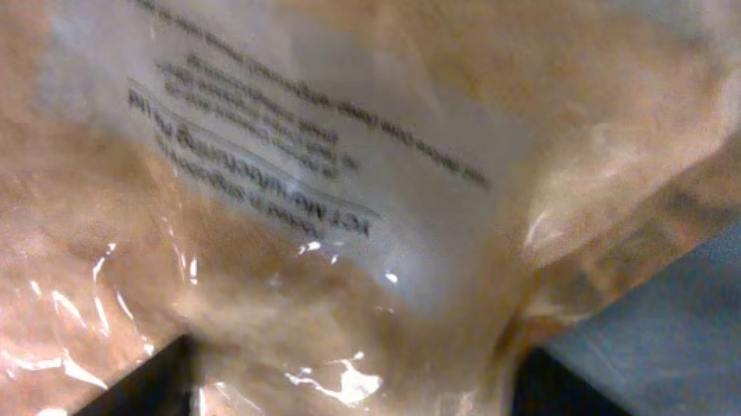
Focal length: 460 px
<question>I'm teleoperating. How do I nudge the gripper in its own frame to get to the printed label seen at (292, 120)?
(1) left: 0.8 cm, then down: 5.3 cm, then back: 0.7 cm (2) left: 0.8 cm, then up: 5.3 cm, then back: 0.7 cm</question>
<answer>2</answer>
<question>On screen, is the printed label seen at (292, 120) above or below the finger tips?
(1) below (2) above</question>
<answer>2</answer>
